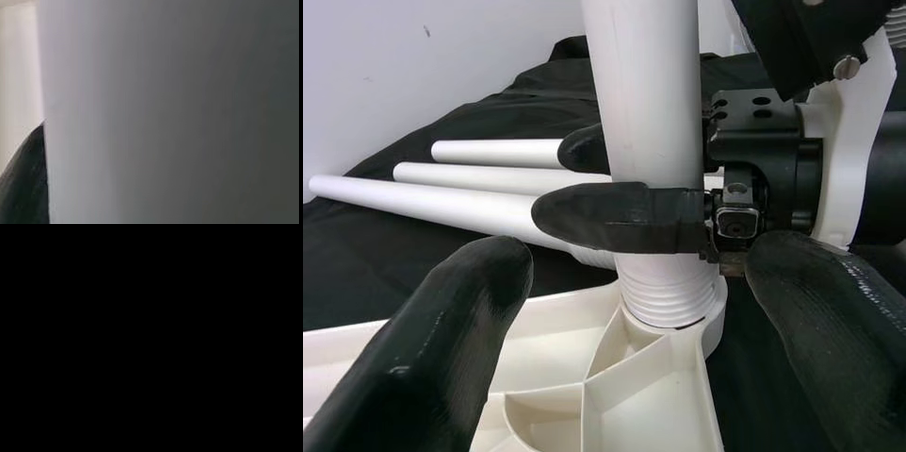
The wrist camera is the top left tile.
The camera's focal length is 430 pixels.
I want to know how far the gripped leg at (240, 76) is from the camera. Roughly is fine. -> 49 millimetres
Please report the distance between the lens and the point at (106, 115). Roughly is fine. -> 56 millimetres
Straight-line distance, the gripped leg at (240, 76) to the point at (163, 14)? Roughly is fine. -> 11 millimetres
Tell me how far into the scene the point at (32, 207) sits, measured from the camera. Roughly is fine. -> 64 millimetres
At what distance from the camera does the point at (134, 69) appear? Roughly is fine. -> 52 millimetres
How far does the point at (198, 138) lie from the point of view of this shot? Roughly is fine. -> 53 millimetres
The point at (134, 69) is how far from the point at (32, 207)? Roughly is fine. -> 27 millimetres
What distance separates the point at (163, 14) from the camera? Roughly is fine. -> 48 millimetres
